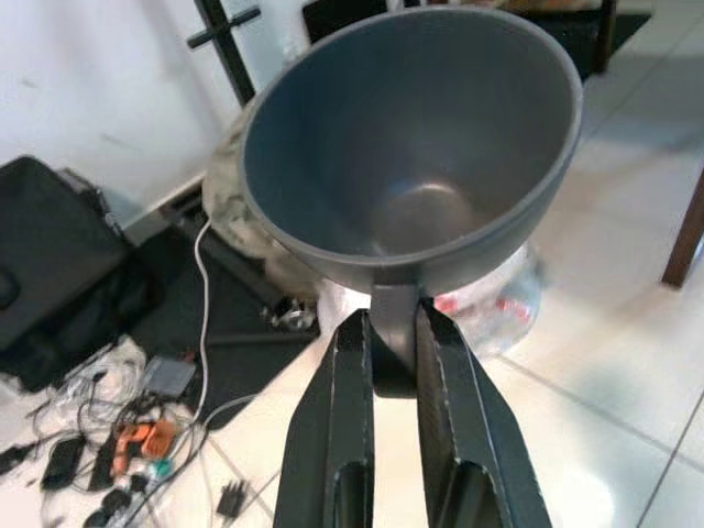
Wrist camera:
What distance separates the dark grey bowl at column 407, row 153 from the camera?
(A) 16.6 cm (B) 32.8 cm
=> A
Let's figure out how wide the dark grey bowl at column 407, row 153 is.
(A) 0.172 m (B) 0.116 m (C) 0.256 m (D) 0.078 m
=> D
